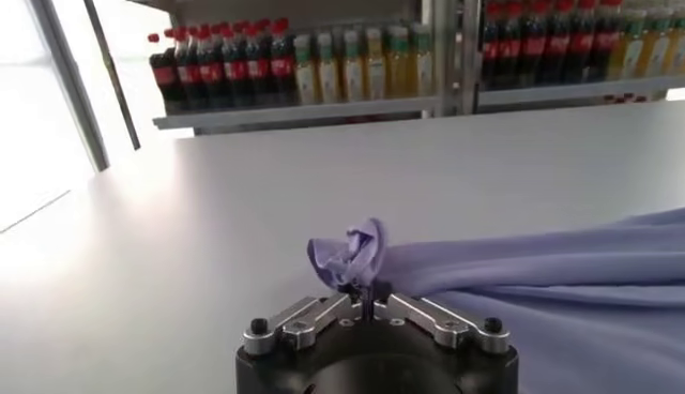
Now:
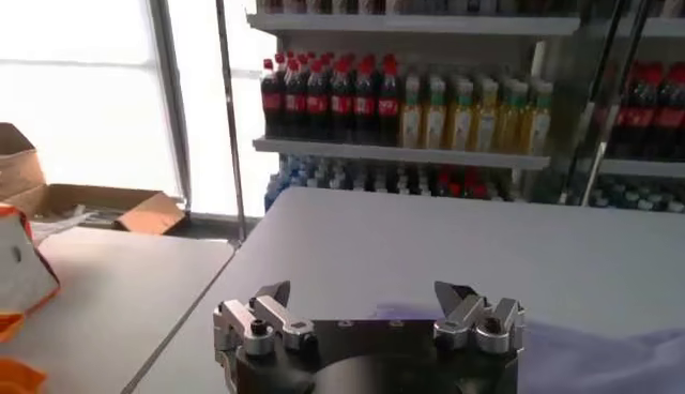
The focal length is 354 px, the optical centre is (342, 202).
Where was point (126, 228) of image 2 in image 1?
hidden
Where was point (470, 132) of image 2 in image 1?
[363, 81]
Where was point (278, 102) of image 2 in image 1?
[171, 76]
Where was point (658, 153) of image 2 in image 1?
[531, 80]
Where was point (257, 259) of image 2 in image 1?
[95, 195]
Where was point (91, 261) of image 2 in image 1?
out of view
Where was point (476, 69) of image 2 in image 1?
[368, 24]
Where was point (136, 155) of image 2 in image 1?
[49, 160]
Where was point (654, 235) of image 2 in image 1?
[476, 129]
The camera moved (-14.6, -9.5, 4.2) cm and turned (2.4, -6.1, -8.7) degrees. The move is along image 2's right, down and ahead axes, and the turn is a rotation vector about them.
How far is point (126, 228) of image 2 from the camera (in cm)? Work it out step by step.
Match in image 1: hidden, so can't triangulate
Depth by eye ≈ 161.3 cm
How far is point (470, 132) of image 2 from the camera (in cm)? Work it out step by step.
Match in image 1: (363, 81)
Lens distortion: small
Corrected for the turn = (363, 81) rotated by (-2.4, 6.1, 8.7) degrees = (418, 103)
Disparity in x = 418 − 470 = -52 px
Pixels from centre = 418 − 342 = 76 px
Depth = (focal length × move right − pixels from centre × move ahead) ÷ disparity = (354 × (-14.6) − 76 × 4.2) ÷ (-52) = (-5168.4 − 319.2) ÷ (-52) = -5487.6 ÷ (-52) = 105.5 cm
